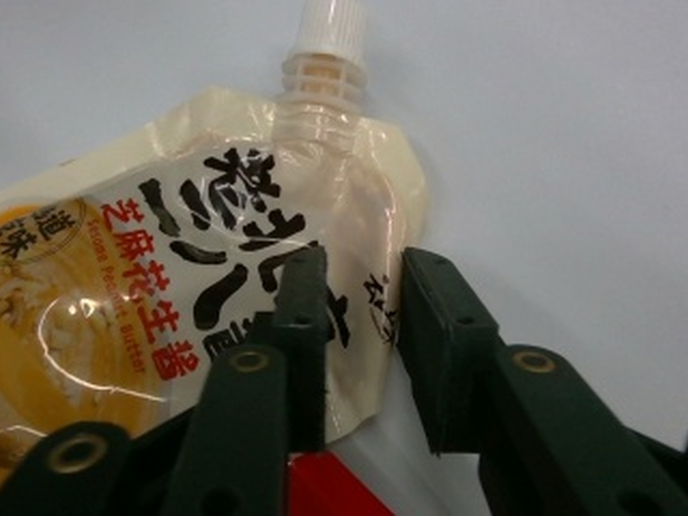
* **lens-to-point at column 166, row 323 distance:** 96 mm
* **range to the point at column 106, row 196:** 110 mm
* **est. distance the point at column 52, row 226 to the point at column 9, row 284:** 16 mm
